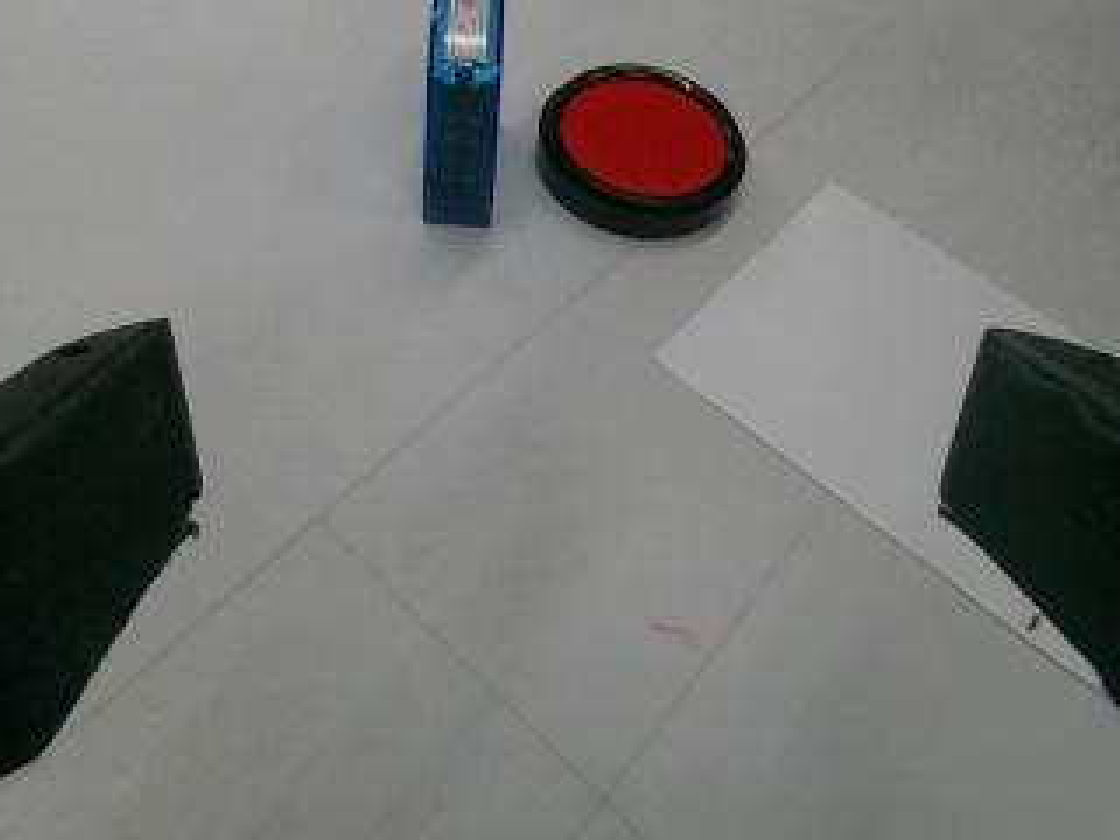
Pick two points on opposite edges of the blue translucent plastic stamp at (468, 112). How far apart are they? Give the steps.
Physical size ≈ 1.9 cm
Edges: (429, 110), (499, 114)
Apparent size = √((499 - 429)² + (114 - 110)²) = 70 px
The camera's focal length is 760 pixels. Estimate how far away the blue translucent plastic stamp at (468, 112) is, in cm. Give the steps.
Depth = focal length × physical size / apparent size = 760 × 1.9 / 70 = 20.6 cm
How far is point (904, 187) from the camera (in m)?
0.266
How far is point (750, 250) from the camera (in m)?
0.244
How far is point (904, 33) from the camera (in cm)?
31.0
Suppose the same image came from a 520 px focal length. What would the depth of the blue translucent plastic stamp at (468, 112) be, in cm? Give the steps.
Depth = focal length × physical size / apparent size = 520 × 1.9 / 70 = 14.1 cm
